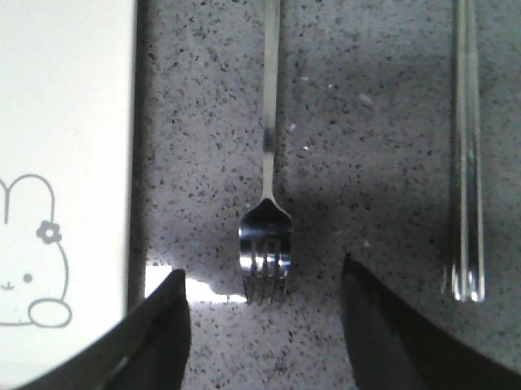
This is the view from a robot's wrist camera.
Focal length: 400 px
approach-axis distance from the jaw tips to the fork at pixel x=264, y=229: 7 centimeters
